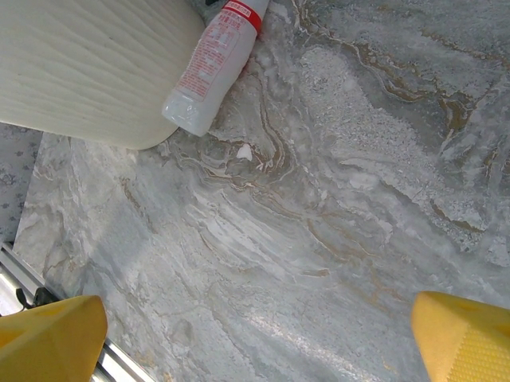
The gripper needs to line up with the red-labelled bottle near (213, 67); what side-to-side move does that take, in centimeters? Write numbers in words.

five centimetres left

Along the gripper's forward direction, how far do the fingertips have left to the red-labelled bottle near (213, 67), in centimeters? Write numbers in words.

twenty-nine centimetres

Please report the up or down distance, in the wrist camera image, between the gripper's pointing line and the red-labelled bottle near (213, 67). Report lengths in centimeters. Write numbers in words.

five centimetres up

